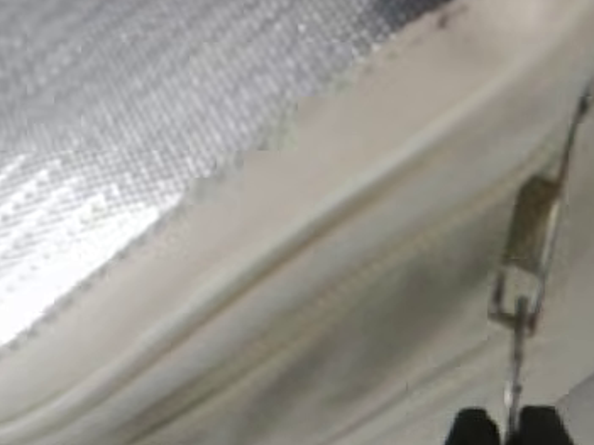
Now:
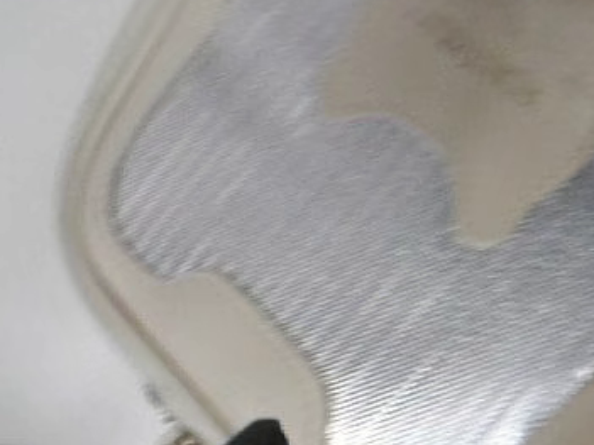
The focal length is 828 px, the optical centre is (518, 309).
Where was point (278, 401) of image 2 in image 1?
out of view
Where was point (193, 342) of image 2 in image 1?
out of view
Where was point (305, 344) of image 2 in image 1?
out of view
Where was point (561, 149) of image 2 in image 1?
out of view
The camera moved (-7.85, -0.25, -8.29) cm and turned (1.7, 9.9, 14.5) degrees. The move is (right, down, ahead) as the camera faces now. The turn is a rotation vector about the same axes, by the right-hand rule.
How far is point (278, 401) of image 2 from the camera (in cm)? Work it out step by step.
Same point in image 1: out of view, so can't triangulate
Depth: about 20.5 cm
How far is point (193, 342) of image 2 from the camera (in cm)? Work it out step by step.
Same point in image 1: out of view, so can't triangulate
Depth: about 21.4 cm
